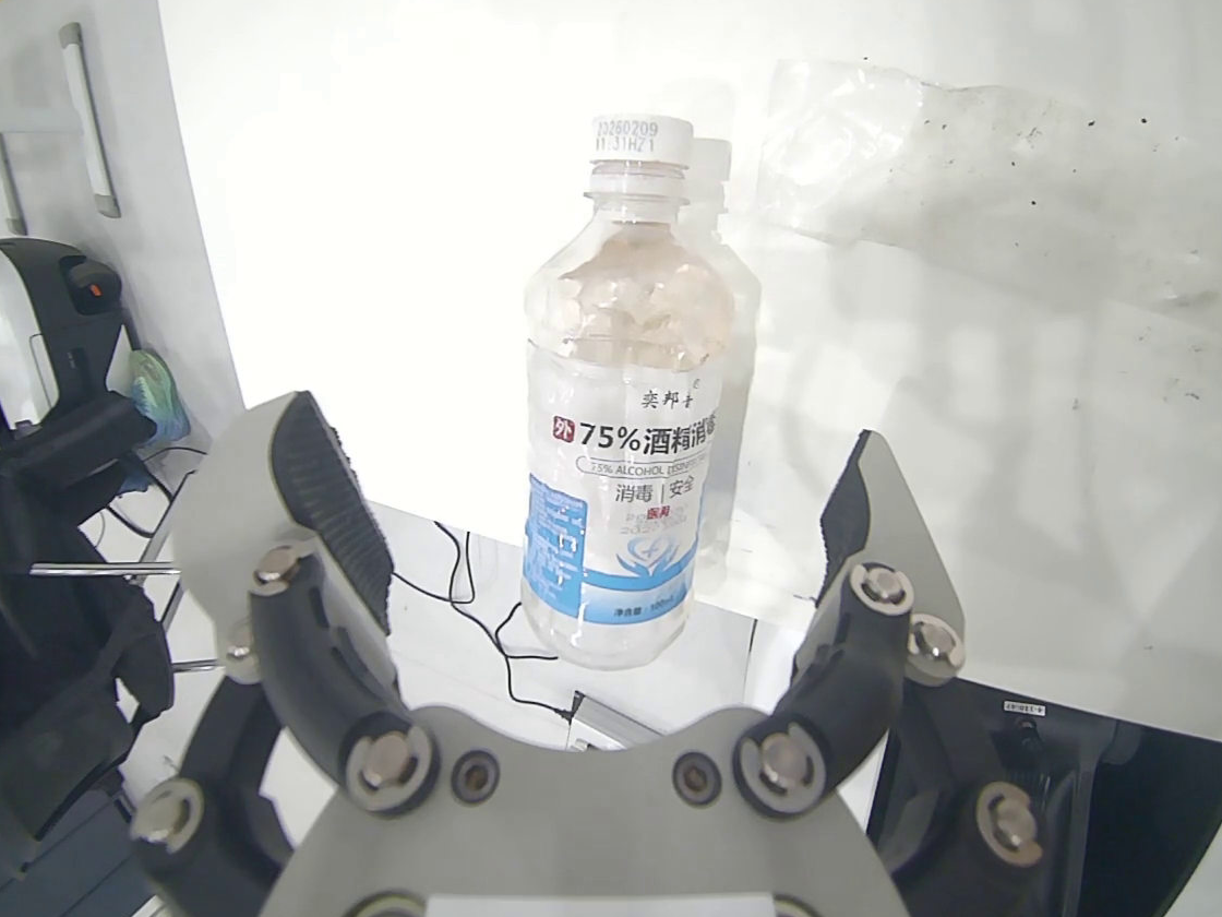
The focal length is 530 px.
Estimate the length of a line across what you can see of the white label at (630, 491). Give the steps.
Real span ≈ 5.5 cm
Edges: (530, 481), (701, 499)
Span in the image = sqrt((701 - 530)^2 + (499 - 481)^2) = 172 px
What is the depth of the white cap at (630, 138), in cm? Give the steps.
Real span ≈ 2.8 cm
Edges: (593, 135), (692, 143)
Span in the image = sqrt((692 - 593)^2 + (143 - 135)^2) = 99 px
Distance from the camera = focal length * real span / span in the image = 530 * 2.8 / 99 = 15.0 cm
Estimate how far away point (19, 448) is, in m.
1.202
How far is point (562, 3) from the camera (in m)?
0.174
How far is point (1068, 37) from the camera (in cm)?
12.3
